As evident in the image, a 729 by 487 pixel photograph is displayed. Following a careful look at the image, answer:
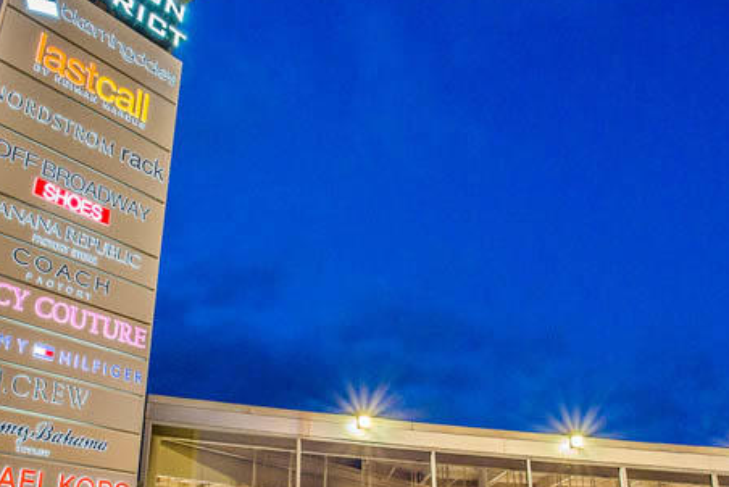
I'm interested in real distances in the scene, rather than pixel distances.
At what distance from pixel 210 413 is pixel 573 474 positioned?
27.7 ft

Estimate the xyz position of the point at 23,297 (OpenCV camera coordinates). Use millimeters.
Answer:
(-3837, 619, 8264)

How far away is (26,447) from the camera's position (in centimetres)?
782

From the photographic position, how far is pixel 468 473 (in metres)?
15.6

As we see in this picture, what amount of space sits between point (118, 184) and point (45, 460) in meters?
3.59

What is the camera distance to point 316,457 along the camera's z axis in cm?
1424

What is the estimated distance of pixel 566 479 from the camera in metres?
17.0

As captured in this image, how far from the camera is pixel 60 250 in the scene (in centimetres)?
877

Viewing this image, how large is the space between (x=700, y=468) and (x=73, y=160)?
14.4 metres

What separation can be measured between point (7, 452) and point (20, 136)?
3662 millimetres

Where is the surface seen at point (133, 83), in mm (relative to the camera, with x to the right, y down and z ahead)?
(-3255, -2227, 10466)

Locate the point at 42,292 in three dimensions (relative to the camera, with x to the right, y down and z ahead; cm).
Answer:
(-371, 58, 847)

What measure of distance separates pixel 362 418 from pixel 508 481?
186 inches

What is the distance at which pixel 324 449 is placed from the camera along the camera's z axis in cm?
1419

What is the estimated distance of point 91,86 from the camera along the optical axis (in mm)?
9879

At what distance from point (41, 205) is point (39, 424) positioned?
101 inches

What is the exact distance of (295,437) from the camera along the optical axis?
45.2 ft

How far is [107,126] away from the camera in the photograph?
9.85m
